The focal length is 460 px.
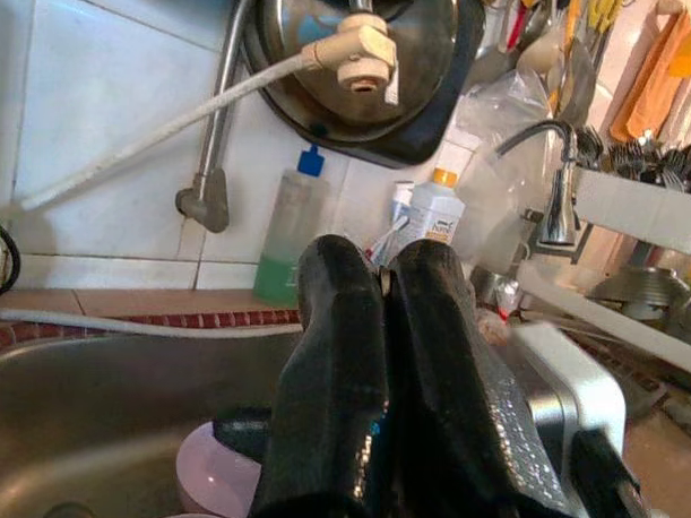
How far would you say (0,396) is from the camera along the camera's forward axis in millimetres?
355

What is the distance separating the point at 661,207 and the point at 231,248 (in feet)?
2.318

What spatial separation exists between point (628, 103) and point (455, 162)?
2.146ft

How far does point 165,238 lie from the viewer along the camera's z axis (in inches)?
20.64

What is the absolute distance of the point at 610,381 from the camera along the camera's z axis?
5.13 inches

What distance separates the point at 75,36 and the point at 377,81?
27.4cm

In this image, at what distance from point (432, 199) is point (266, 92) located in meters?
0.280

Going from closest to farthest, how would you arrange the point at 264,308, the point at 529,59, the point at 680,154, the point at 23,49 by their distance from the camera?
the point at 23,49 < the point at 264,308 < the point at 529,59 < the point at 680,154

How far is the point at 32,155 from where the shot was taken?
41.3 cm

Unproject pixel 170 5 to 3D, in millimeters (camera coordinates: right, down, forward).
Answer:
(-173, -250, 445)

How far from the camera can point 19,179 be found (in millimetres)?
413

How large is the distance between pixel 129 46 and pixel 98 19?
32mm

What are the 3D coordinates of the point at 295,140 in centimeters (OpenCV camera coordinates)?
(-6.5, -15.4, 59.4)

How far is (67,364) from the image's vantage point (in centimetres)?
40.4

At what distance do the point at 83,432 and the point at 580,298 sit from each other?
0.882m

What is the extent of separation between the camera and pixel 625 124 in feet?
3.758

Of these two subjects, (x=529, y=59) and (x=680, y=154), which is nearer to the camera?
(x=529, y=59)

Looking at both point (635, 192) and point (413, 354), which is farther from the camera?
point (635, 192)

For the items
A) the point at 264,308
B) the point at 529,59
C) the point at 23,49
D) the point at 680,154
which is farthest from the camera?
the point at 680,154

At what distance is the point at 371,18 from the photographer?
0.362 metres

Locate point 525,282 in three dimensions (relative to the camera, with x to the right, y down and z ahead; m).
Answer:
(0.389, 0.051, 0.987)

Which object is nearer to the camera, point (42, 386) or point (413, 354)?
point (413, 354)

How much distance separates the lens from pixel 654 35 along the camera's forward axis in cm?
108.8
